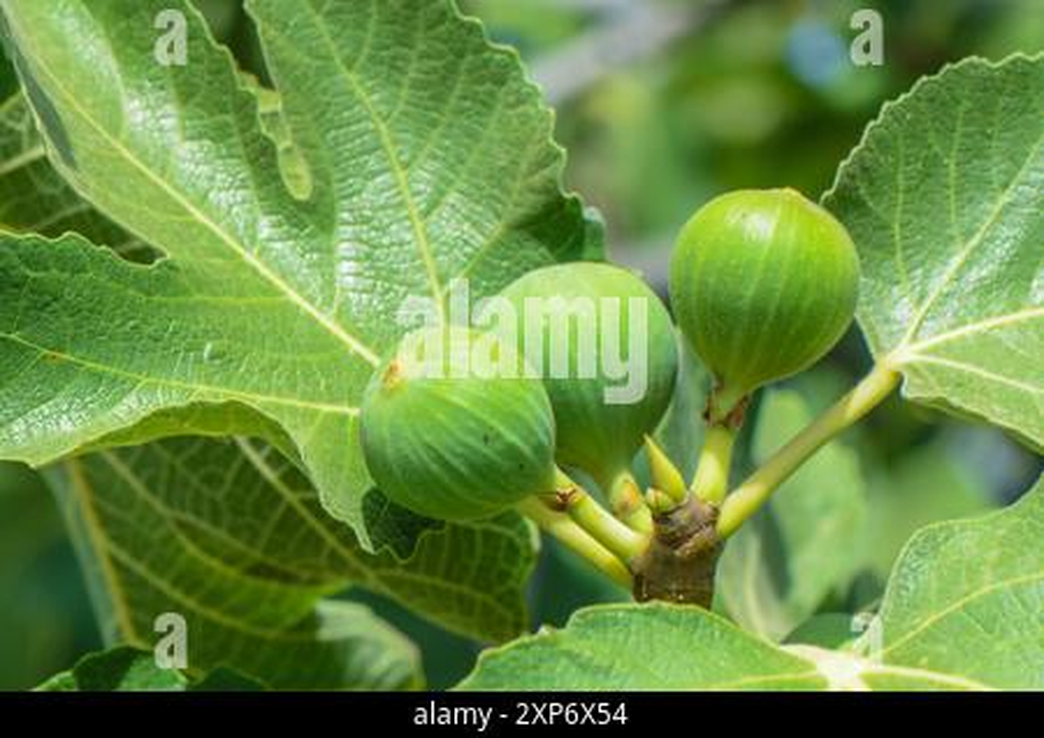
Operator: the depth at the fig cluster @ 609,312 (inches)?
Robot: The camera is 22.7 inches from the fig cluster @ 609,312.
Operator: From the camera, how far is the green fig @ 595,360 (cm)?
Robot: I'd say 57.5 centimetres.
